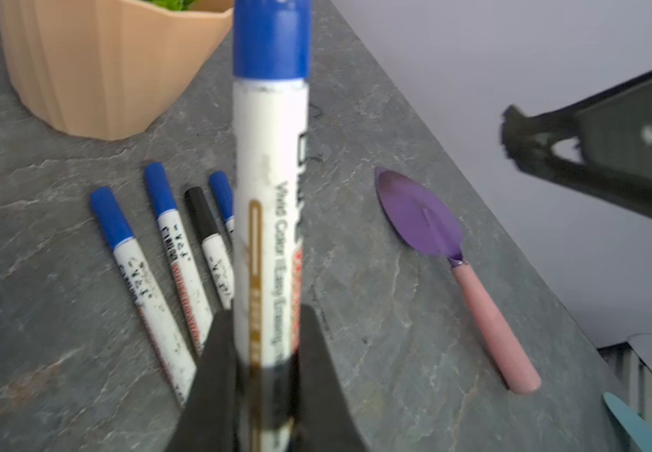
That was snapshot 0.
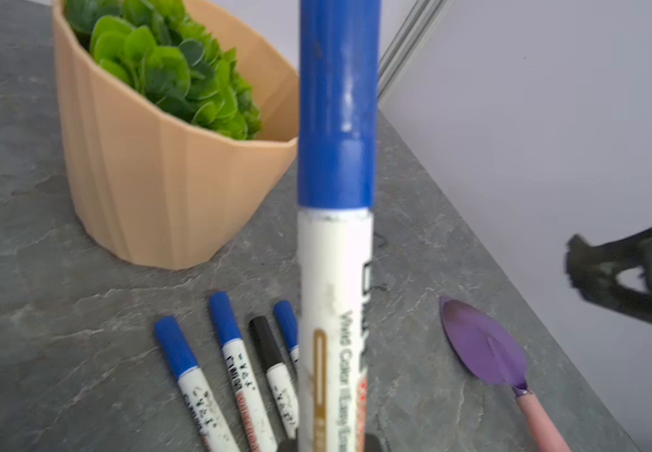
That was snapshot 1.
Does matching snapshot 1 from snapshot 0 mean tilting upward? yes
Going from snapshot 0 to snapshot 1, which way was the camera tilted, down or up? up
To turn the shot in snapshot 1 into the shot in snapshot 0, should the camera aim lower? yes
